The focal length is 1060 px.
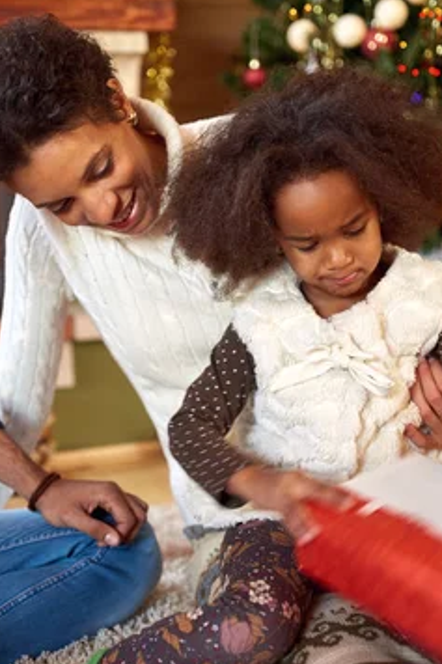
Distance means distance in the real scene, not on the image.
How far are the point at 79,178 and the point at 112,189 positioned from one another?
5 cm

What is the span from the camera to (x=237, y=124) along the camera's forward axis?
4.78ft

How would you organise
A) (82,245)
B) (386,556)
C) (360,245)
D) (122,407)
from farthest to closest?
(122,407)
(82,245)
(360,245)
(386,556)

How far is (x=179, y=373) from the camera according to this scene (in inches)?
65.3

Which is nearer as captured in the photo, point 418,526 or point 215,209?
point 418,526

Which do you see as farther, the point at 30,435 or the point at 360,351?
the point at 30,435

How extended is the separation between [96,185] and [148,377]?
15.3 inches

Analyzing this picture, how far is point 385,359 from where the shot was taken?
4.61 feet

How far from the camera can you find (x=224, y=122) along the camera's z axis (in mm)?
1514

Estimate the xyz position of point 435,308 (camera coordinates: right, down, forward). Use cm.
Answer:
(28, -3, 141)

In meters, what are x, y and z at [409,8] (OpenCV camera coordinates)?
(0.48, -0.82, 2.76)

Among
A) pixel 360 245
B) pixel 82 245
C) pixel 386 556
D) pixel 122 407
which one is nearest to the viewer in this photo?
pixel 386 556

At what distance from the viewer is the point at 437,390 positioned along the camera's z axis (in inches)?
55.2

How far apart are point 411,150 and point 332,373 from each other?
0.31 m

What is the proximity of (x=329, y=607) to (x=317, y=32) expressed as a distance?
1.87 meters

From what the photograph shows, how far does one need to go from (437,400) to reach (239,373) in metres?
0.27

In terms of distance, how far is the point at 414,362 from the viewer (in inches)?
56.3

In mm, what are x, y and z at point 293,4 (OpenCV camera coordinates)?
(200, -908, 3015)

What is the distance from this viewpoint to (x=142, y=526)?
1673mm

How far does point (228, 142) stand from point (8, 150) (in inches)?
11.6

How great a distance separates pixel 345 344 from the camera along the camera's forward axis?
1.40 metres

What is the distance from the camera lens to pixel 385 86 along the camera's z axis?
1.48m

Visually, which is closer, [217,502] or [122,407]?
[217,502]
